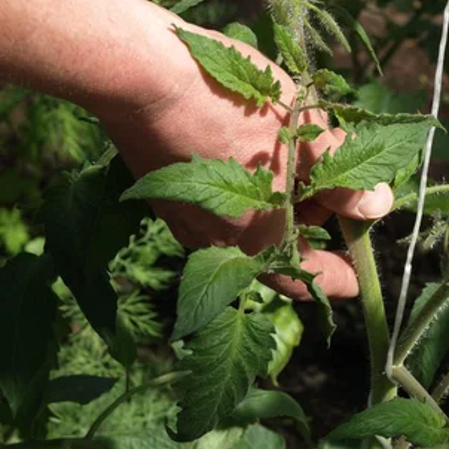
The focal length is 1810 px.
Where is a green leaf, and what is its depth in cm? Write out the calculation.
Pixel: (92, 244)
Opposite edges: (85, 168), (121, 362)
Apparent size = sqrt((121 - 85)^2 + (362 - 168)^2) = 197 px
Physical size ≈ 8.2 cm
Depth = focal length * physical size / apparent size = 1810 * 8.2 / 197 = 75.3 cm
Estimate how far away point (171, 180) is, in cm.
66.8
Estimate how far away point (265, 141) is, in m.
0.735
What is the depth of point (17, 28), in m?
0.706
